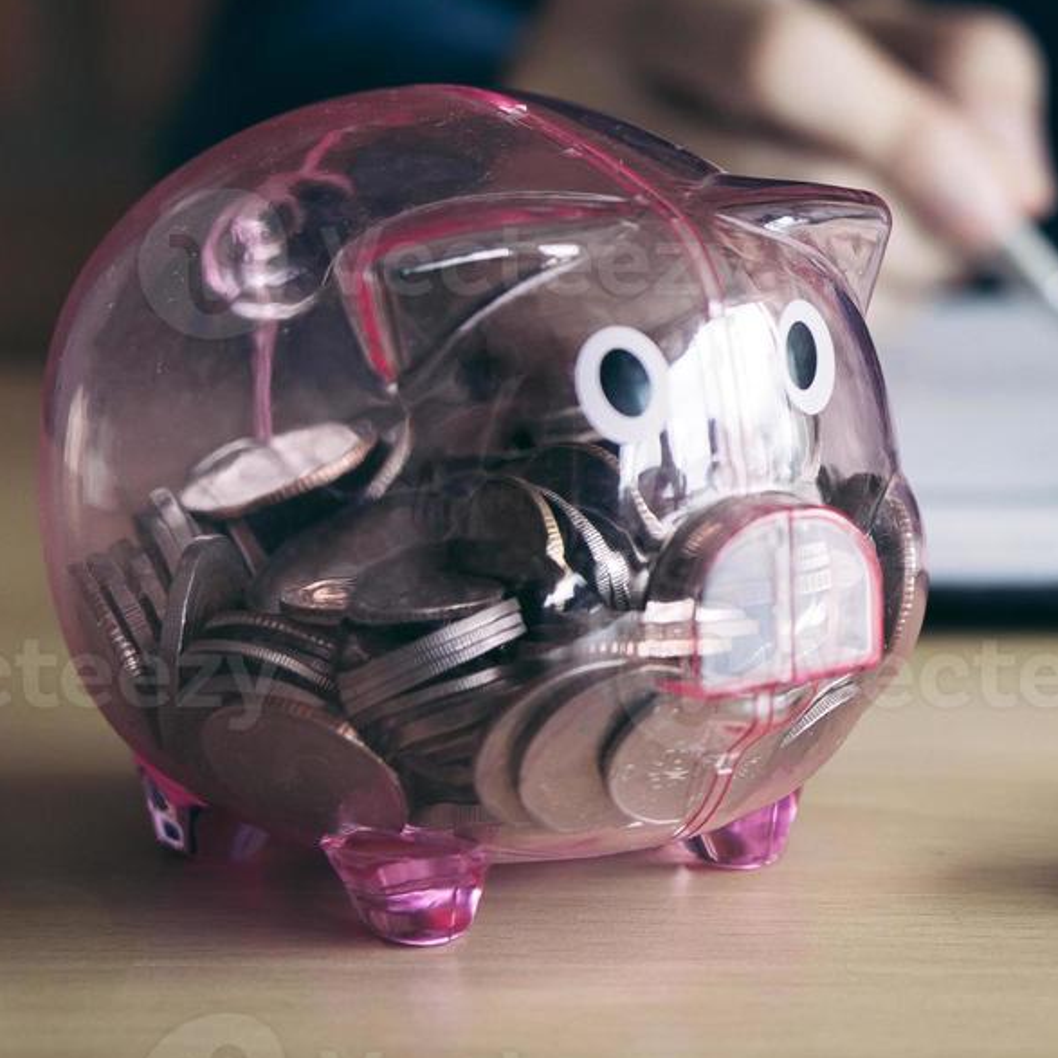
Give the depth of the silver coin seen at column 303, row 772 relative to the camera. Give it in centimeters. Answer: 40.3 cm
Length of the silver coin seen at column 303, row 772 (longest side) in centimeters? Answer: 2.3 cm
